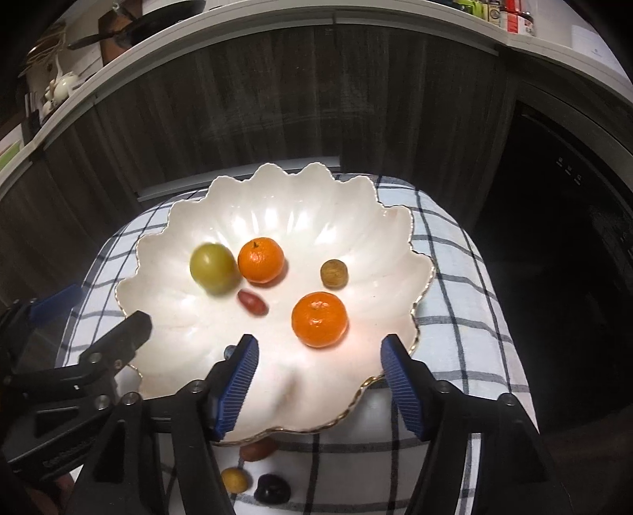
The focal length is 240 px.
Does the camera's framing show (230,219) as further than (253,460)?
Yes

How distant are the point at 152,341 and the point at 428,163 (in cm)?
62.9

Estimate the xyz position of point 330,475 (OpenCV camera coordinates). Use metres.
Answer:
(0.008, 0.153, 0.137)

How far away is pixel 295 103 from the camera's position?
407mm

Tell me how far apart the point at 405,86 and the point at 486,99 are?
0.207 m

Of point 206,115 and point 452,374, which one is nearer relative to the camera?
point 452,374

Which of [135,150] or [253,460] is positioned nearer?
[253,460]

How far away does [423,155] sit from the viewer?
1.626 ft

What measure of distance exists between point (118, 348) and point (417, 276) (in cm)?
19.5

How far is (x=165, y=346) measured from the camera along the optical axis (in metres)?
0.189

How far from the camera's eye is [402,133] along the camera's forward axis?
0.457 metres

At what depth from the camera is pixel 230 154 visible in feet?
1.620

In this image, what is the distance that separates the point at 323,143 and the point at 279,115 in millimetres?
116

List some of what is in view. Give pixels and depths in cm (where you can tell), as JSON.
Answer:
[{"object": "blurred green fruit", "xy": [213, 268], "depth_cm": 22.2}, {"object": "dark fruit", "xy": [272, 488]}, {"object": "white scalloped plate", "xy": [296, 206], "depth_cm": 28.1}]

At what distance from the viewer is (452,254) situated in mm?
255

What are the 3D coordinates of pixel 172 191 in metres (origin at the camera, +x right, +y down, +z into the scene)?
(-0.401, -0.218, 0.546)

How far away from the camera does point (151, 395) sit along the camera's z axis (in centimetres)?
12.7

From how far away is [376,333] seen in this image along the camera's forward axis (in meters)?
0.185
